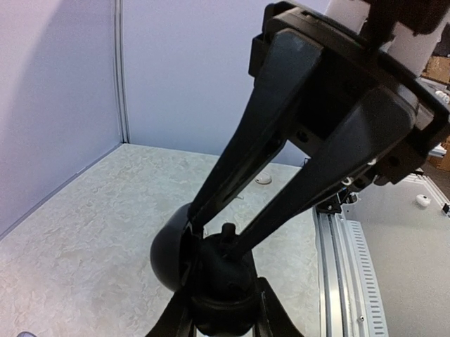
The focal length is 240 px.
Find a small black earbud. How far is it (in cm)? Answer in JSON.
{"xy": [228, 231], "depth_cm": 10.2}
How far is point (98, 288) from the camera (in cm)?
34.6
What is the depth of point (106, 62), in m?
0.765
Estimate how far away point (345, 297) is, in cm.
34.6
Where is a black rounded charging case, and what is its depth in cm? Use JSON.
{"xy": [171, 254], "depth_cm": 7.0}
